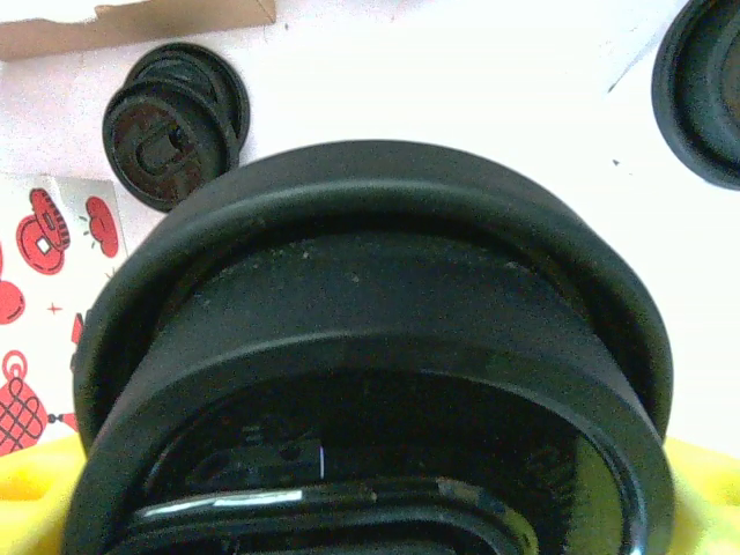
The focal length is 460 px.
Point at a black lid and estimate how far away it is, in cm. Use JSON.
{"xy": [370, 346], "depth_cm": 4.9}
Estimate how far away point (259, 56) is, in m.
0.298
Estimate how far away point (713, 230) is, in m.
0.285
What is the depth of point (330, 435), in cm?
6.2
